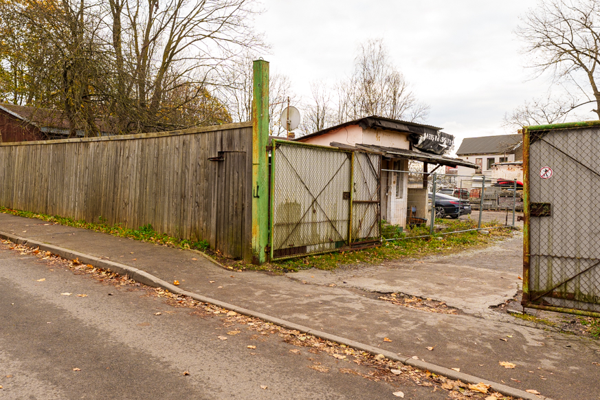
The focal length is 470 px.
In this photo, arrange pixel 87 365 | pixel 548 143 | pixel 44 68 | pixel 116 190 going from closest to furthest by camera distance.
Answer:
pixel 87 365
pixel 548 143
pixel 116 190
pixel 44 68

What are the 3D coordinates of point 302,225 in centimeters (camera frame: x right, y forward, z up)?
(2, 958, -52)

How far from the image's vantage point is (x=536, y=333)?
5731mm

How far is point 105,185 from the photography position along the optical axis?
12016 millimetres

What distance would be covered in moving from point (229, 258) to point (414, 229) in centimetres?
959

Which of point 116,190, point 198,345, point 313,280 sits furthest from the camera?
point 116,190

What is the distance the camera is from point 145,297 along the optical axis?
6.63 metres

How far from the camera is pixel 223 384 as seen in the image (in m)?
3.97

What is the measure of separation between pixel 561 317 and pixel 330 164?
17.0ft

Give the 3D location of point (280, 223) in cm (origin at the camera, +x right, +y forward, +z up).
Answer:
(-41, 904, -45)

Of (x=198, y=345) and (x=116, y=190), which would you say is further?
(x=116, y=190)

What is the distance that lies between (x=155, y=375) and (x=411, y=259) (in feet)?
26.2

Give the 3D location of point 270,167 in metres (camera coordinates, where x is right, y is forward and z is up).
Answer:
(-0.57, 8.60, 0.60)

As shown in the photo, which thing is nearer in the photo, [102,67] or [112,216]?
[112,216]

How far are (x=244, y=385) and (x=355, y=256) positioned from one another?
6922 mm

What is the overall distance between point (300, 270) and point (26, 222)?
341 inches

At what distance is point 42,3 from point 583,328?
63.2 ft

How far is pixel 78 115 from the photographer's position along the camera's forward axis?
16.8 metres

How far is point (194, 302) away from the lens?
21.5 feet

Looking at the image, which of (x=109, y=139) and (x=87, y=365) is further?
(x=109, y=139)

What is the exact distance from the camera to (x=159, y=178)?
10.6m

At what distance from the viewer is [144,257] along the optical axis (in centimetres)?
875

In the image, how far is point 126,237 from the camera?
35.5 feet
